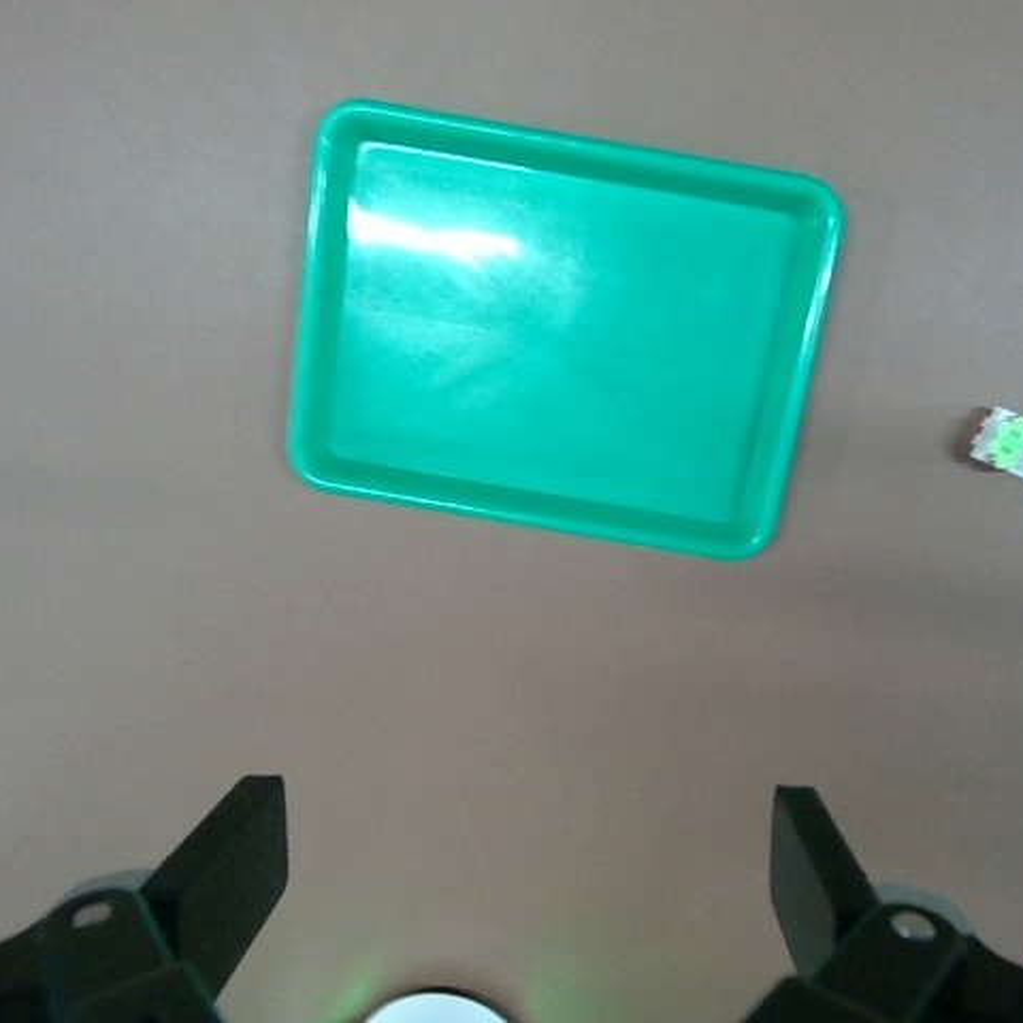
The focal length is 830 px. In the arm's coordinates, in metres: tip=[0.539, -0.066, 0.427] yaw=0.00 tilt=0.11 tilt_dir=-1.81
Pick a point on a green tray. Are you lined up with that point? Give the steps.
Green tray: pixel (559, 329)
Where the gripper would land: (583, 491)
Gap right in the image ~ -0.014 m
Gap up in the image ~ 0.114 m
Image right, in the arm's axes = (cos(yaw), sin(yaw)) = (cos(0.00), sin(0.00)) = (1.000, 0.000)
Image up, in the arm's axes = (-sin(yaw), cos(yaw)) = (0.000, 1.000)
Move = gap right * image right + gap up * image up = -0.014 * (1.000, 0.000) + 0.114 * (0.000, 1.000) = (-0.014, 0.114) m
Target = tip + move = (0.539, -0.066) + (-0.014, 0.114) = (0.525, 0.048) m
Distance to move = sqrt((-0.014)**2 + 0.114**2) = 0.115 m
Lined up (within 0.02 m)? 0.115 >= 0.02, so no
